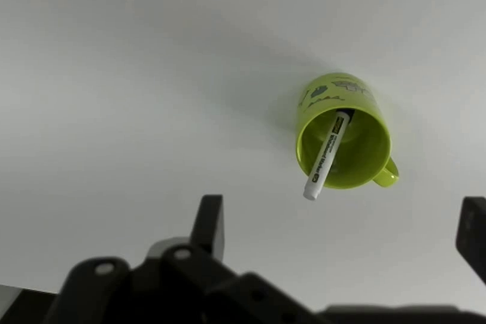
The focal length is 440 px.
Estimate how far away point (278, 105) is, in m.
0.478
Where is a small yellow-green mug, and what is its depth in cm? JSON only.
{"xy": [337, 91], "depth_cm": 40.2}
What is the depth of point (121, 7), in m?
0.441
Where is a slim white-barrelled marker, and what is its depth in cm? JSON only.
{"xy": [319, 173], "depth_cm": 39.7}
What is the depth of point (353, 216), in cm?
54.1
